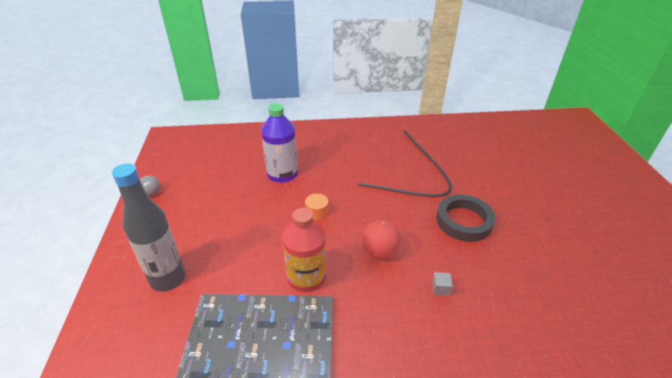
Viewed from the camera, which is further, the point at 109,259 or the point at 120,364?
the point at 109,259

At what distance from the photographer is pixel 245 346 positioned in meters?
0.611

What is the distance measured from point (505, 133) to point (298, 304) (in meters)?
0.704

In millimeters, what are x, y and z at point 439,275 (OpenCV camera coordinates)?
(170, 142, 690)

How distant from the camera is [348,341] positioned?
62.9 centimetres

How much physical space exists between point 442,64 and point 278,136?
4.464 feet

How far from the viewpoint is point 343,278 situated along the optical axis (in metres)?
0.717

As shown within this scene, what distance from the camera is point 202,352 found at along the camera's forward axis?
0.603 metres

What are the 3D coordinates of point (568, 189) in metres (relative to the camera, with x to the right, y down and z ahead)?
(0.495, 0.001, 0.897)

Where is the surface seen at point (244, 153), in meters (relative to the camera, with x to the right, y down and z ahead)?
(-0.214, -0.084, 0.991)

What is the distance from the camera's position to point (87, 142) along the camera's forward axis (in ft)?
6.802

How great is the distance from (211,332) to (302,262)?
0.551 ft

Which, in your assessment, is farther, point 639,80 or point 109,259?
point 639,80

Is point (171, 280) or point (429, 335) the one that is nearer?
point (429, 335)

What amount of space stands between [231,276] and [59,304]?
0.998 m

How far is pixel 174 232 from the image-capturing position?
0.797 m

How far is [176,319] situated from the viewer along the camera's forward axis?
656mm

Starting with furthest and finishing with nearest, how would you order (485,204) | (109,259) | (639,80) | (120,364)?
(639,80) → (485,204) → (109,259) → (120,364)

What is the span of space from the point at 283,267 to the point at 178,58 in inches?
73.24

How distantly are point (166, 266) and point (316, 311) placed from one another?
0.246m

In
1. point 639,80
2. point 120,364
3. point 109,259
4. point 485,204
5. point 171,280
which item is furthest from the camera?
point 639,80

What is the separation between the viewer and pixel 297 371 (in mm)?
583

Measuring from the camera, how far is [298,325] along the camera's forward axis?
636mm
